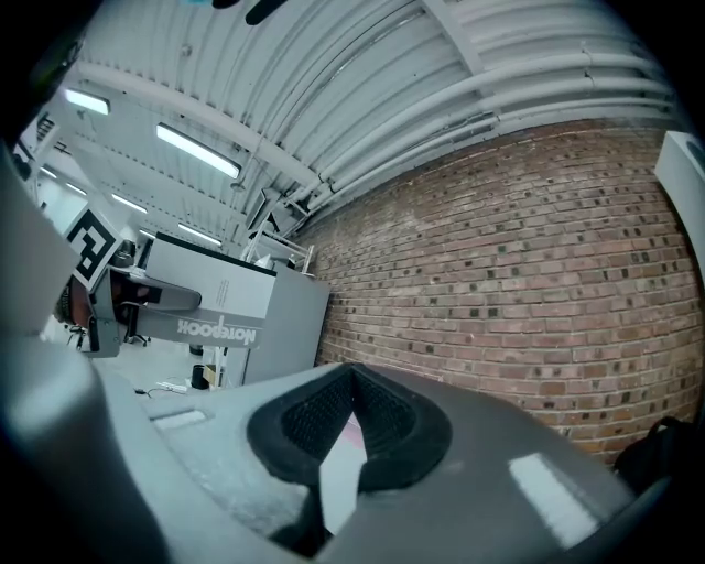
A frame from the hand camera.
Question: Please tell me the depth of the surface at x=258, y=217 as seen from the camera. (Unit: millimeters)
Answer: The camera is 2430 mm from the surface at x=258, y=217.

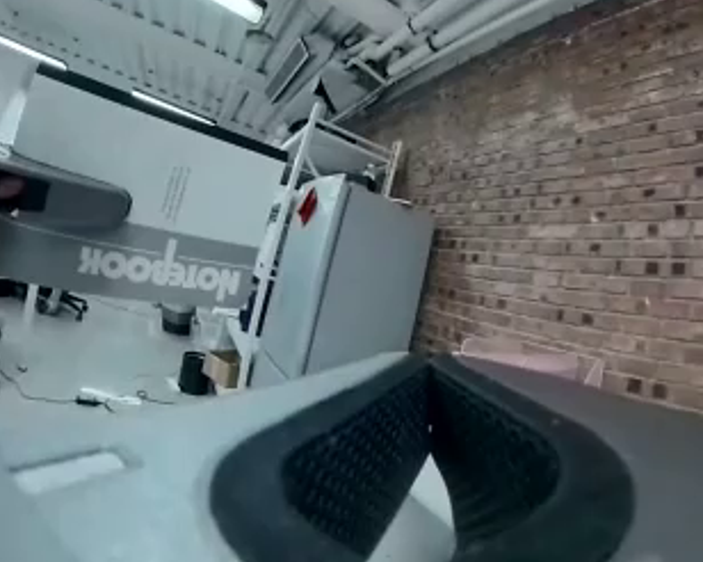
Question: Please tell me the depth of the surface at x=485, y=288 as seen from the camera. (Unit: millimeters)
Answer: The camera is 1380 mm from the surface at x=485, y=288.

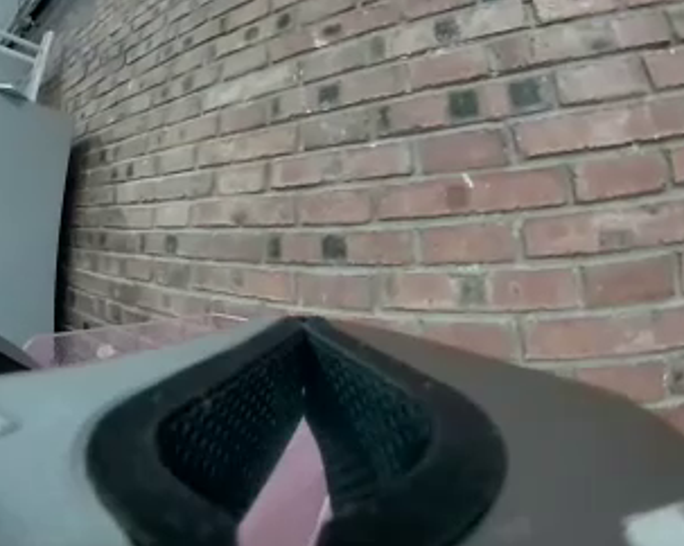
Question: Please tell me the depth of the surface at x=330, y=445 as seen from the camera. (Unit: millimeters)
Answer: The camera is 111 mm from the surface at x=330, y=445.

